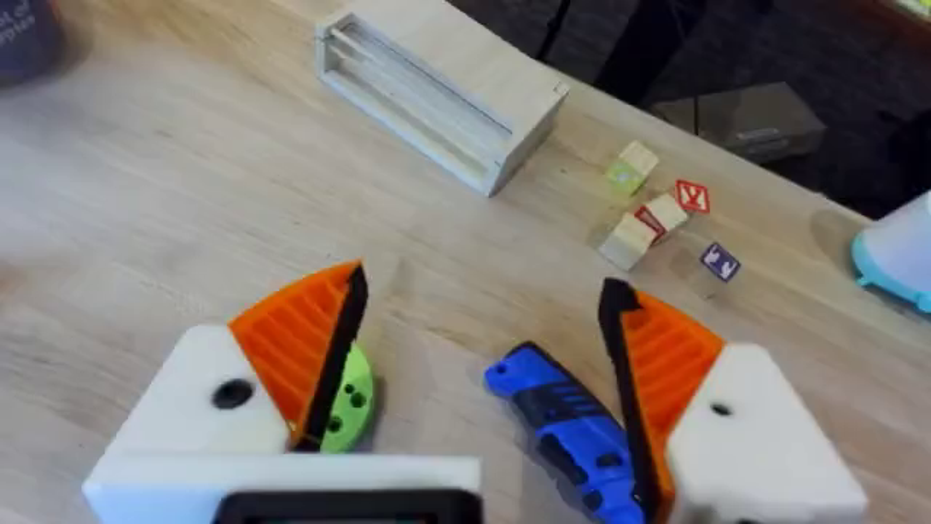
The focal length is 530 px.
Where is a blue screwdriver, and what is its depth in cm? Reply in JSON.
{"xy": [568, 428], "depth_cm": 32.7}
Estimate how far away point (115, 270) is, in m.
0.342
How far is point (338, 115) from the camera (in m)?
0.446
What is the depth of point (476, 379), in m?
0.365
